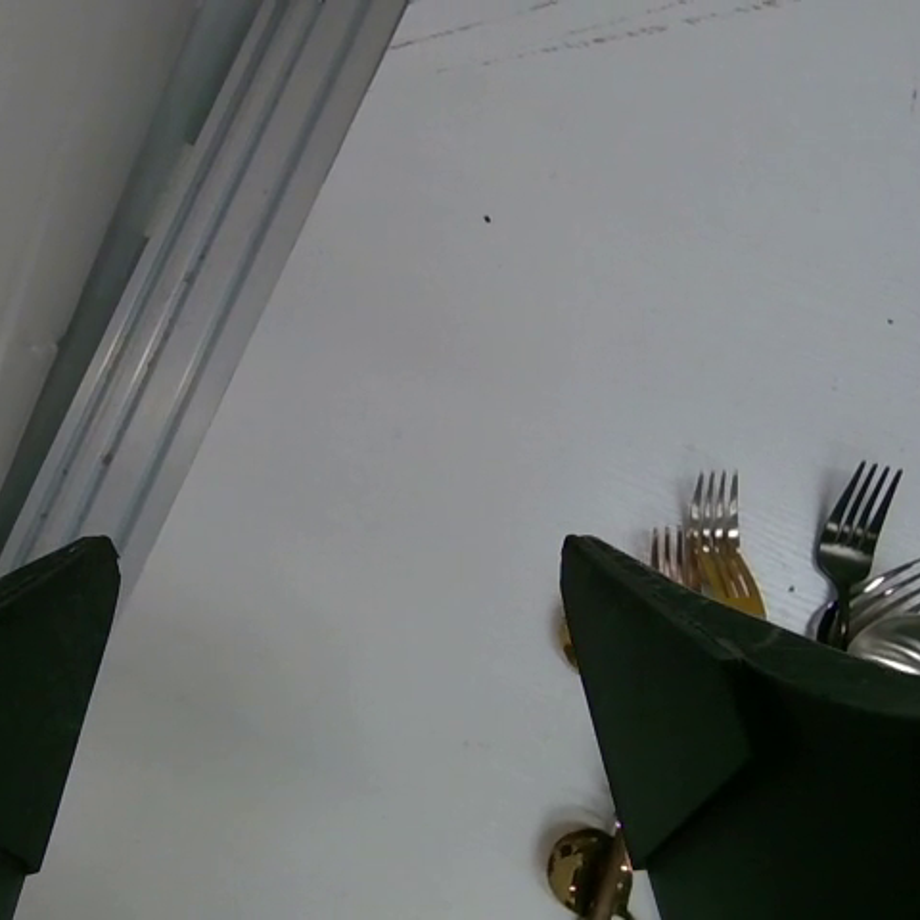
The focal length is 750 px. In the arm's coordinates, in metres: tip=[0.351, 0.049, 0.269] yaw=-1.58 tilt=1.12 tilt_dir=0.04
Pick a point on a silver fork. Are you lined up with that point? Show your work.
Silver fork: at (848, 537)
Spot straight below the gripper: (402, 609)
Error right in the picture ≈ 0.225 m
Error up in the picture ≈ 0.032 m
Picture right, in the arm's axes = (cos(yaw), sin(yaw)) = (cos(-1.58), sin(-1.58)) = (-0.009, -1.000)
Picture up, in the arm's axes = (-sin(yaw), cos(yaw)) = (1.000, -0.009)
Move = error right × picture right + error up × picture up = 0.225 × (-0.009, -1.000) + 0.032 × (1.000, -0.009) = (0.030, -0.225) m
New position = tip + move = (0.351, 0.049) + (0.030, -0.225) = (0.381, -0.176) m
Distance to move = √(0.030² + (-0.225)²) = 0.227 m
Lined up (within 0.02 m)? 0.227 ≥ 0.02, so no
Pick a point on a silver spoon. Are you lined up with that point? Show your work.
Silver spoon: at (903, 643)
Spot straight below the gripper: (402, 609)
Error right in the picture ≈ 0.235 m
Error up in the picture ≈ -0.020 m
Picture right, in the arm's axes = (cos(yaw), sin(yaw)) = (cos(-1.58), sin(-1.58)) = (-0.009, -1.000)
Picture up, in the arm's axes = (-sin(yaw), cos(yaw)) = (1.000, -0.009)
Move = error right × picture right + error up × picture up = 0.235 × (-0.009, -1.000) + (-0.020) × (1.000, -0.009) = (-0.022, -0.235) m
New position = tip + move = (0.351, 0.049) + (-0.022, -0.235) = (0.329, -0.186) m
Distance to move = √((-0.022)² + (-0.235)²) = 0.236 m
Lined up (within 0.02 m)? 0.236 ≥ 0.02, so no
